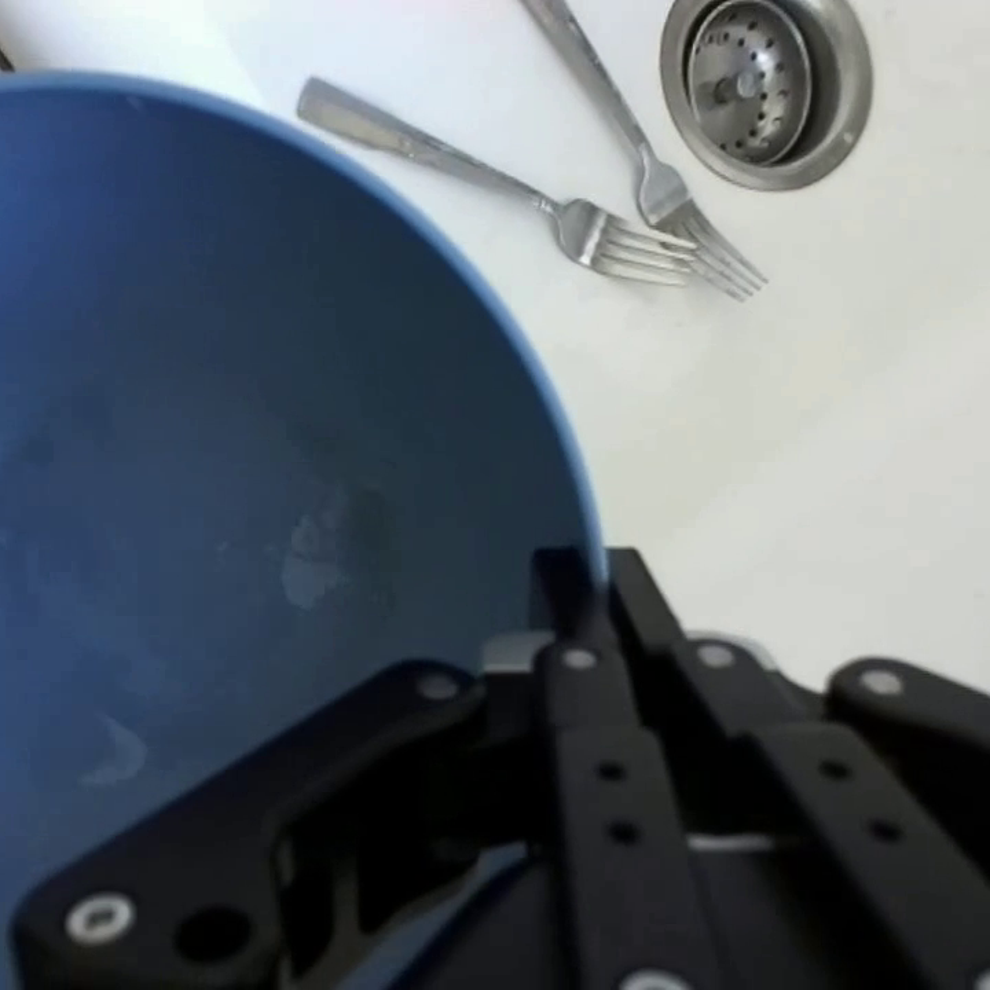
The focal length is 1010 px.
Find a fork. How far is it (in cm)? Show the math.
Pixel: (612, 245)
Opposite edges: (298, 104), (689, 277)
Apparent size = sqrt((689 - 298)^2 + (277 - 104)^2) = 428 px
Real size ≈ 19.1 cm
Depth = focal length * real size / apparent size = 1010 * 19.1 / 428 = 45.1 cm
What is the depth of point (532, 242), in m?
0.449
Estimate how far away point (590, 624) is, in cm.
14.1
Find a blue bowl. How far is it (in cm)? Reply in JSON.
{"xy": [80, 455], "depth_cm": 20.4}
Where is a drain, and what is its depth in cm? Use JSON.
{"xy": [765, 63], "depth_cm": 48.3}
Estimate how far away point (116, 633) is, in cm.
20.8
